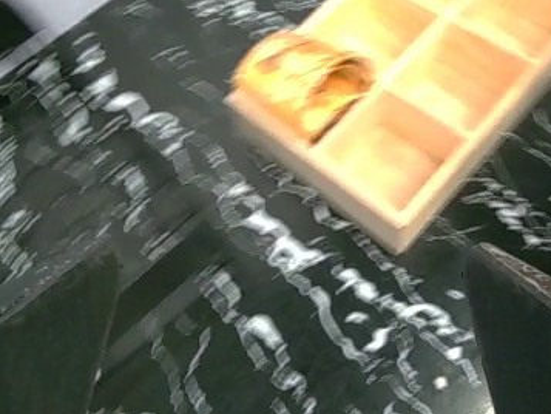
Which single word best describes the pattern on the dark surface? Marbled
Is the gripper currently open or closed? Open
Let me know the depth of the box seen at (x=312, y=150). Approximately 0.407 m
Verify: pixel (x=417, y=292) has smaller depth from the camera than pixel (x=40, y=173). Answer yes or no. Yes
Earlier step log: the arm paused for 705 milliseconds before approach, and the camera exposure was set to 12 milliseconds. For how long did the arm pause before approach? The arm paused for 705 milliseconds before approach.
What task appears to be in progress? Handling an item at a compartmented tray
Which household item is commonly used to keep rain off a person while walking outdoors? An umbrella
